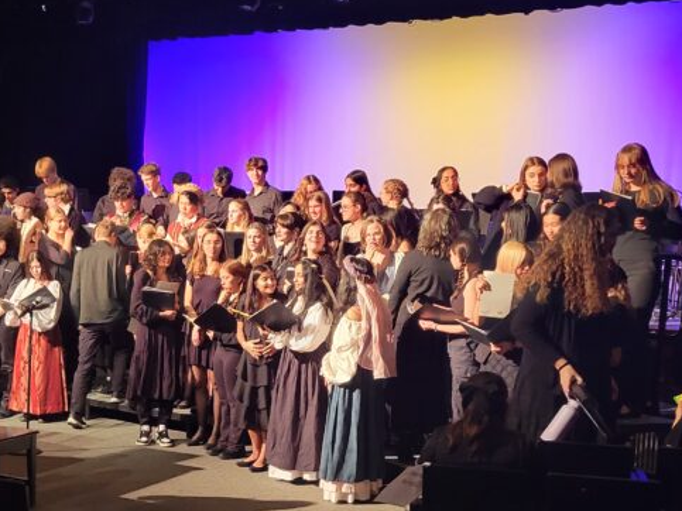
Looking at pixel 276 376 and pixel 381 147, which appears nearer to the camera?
pixel 276 376

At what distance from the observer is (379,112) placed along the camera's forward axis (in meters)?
13.7

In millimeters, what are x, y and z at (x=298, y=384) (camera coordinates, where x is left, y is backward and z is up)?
(280, -7384, -859)

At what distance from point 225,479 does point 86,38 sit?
9299 millimetres

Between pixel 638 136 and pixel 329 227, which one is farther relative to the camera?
pixel 638 136

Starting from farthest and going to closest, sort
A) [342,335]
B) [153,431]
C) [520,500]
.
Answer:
[153,431] → [342,335] → [520,500]

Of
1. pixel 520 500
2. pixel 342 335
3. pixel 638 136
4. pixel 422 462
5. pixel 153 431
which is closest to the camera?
pixel 520 500

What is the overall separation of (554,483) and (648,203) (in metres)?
3.92

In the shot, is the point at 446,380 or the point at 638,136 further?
the point at 638,136

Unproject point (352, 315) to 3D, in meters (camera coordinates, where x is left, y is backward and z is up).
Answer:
(-0.07, -7.10, -0.38)

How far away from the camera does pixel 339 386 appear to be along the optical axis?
7055mm

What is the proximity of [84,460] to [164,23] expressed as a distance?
838cm

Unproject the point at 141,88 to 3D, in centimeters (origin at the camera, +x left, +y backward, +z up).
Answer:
(270, -1508, 227)

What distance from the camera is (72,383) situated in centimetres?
945

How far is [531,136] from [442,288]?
18.2ft

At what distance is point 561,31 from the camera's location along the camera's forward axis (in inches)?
507

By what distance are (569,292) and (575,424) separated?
0.81 meters

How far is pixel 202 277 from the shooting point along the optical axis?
8423 mm

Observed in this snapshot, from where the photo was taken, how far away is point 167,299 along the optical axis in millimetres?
8557

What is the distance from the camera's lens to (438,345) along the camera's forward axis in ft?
26.4

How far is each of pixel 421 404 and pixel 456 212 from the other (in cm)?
230

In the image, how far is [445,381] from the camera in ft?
26.6

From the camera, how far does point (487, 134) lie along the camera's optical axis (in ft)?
43.2
